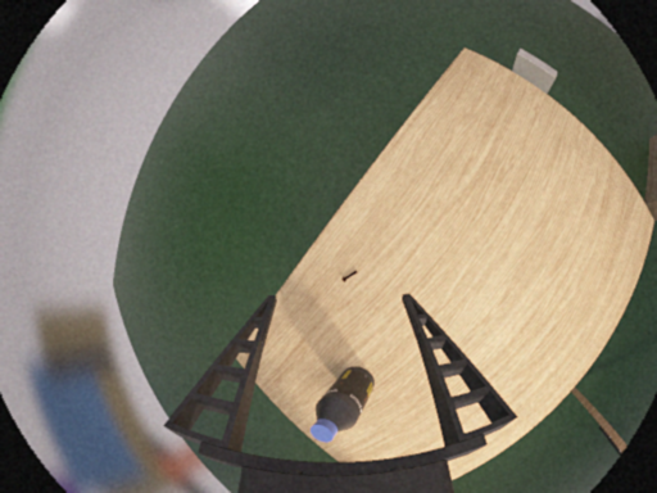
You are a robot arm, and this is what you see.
Q1. quick check: the spot at [463, 85] or the bottle at [343, 403] closer to cam?
A1. bottle at [343, 403]

Q2. quick check: the spot at [258, 193] or the spot at [244, 362] closer to cam?
A2. spot at [244, 362]

Q3. quick check: the spot at [443, 145] or the spot at [187, 229] closer to cam?
A3. spot at [443, 145]

Q4. quick check: the spot at [172, 193] or the spot at [498, 175] closer to cam?
A4. spot at [498, 175]

Q5. How far does the spot at [463, 85] sit from the spot at [498, 175] in m?
A5. 0.18

Q6. How far apart are the bottle at [343, 403] and the spot at [258, 193] in real space, point to point in m?
A6. 1.57

Q7. Based on this photo, what's the distance between the spot at [244, 362] and the spot at [187, 229] in m?
A7. 2.03

Q8. how far away is the spot at [172, 193] from the spot at [443, 145]
[m]
A8. 2.85

